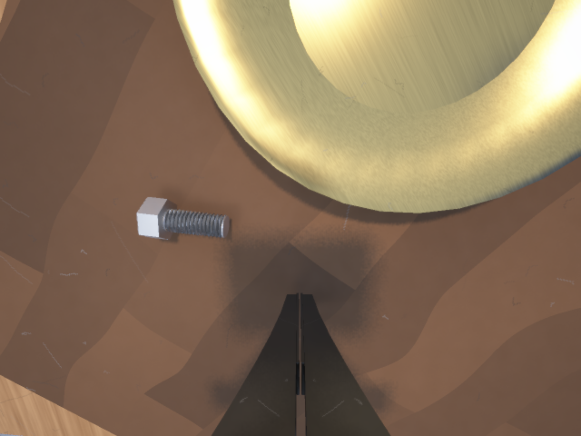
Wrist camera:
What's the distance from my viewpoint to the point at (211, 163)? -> Maybe 10.8 cm.
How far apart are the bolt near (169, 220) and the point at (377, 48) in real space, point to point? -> That's roughly 9.9 cm.
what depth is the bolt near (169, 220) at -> Maybe 10.5 cm.
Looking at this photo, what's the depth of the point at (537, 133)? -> Somewhere near 8.4 cm.
